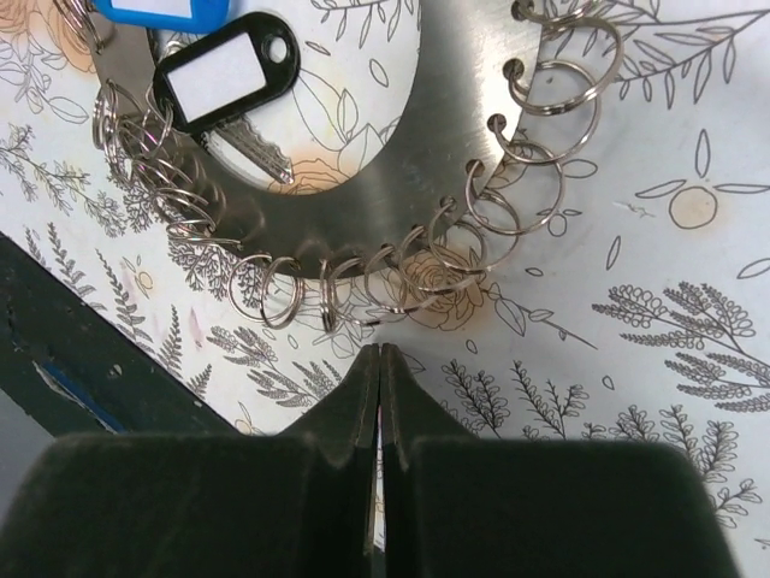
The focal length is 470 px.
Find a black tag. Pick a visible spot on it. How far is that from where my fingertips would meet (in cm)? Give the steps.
Where the fingertips would meet: pixel (381, 355), depth ≈ 14.9 cm
Black tag: pixel (255, 30), depth ≈ 12.6 cm
Ahead = object depth - fingertip depth = 12.6 - 14.9 = -2.3 cm
Right of the fingertips ≈ -3.4 cm
Down from the fingertips ≈ -9.0 cm
Distance = √(ahead² + right² + down²) = √((-2.3)² + (-3.4)² + (-9.0)²) = 9.9 cm
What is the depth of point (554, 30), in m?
0.101
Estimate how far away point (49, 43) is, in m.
0.164
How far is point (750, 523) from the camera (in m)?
0.124
